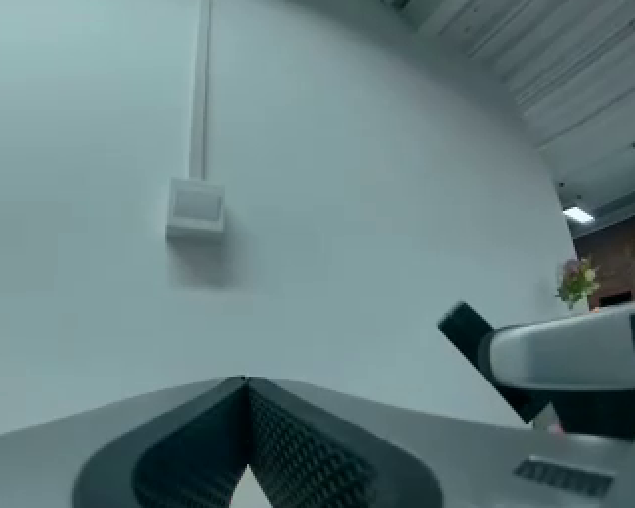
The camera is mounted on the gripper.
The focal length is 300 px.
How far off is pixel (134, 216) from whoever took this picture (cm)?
~41.0 cm.
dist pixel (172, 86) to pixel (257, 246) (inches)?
~14.8 in.
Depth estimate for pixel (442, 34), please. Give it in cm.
~152.1 cm.
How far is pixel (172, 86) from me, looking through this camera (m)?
~0.507 m.
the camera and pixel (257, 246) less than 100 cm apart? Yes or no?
Yes.
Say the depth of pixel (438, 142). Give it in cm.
~96.3 cm.
